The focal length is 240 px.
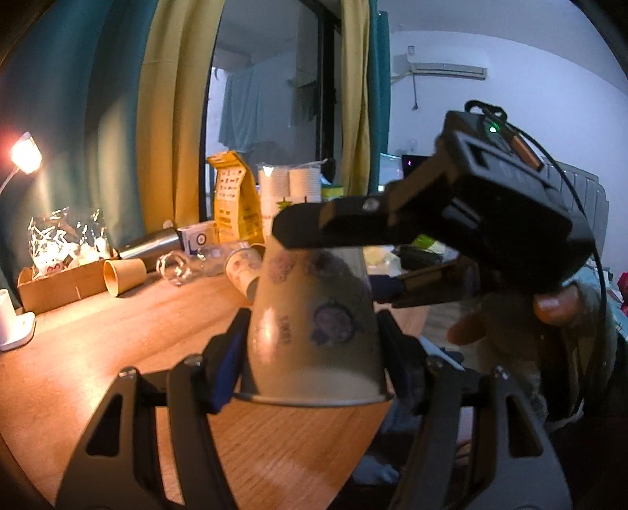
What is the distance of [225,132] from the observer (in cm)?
159.1

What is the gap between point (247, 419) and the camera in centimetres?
16.7

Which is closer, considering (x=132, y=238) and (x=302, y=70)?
(x=132, y=238)

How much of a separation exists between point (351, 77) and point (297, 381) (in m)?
1.423

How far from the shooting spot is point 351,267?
10.0 centimetres

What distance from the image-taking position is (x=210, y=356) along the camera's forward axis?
0.074 m

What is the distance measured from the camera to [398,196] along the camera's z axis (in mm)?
74

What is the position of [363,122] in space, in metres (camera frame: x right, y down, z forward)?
(0.287, -0.758, 1.201)

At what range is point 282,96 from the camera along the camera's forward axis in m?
1.436

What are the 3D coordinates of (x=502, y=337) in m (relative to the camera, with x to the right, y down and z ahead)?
(0.102, 0.044, 0.094)

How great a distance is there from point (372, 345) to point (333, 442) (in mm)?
134

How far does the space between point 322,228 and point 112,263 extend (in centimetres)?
43.9

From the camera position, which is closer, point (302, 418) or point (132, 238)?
point (302, 418)

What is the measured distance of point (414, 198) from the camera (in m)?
0.068

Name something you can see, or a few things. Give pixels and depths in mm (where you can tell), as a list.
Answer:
- yellow bag (236, 199): 532 mm
- cardboard box (58, 286)
- cup (314, 321): 81 mm

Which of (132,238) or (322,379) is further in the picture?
(132,238)

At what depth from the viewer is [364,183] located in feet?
4.179

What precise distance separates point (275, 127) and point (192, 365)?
5.698 feet
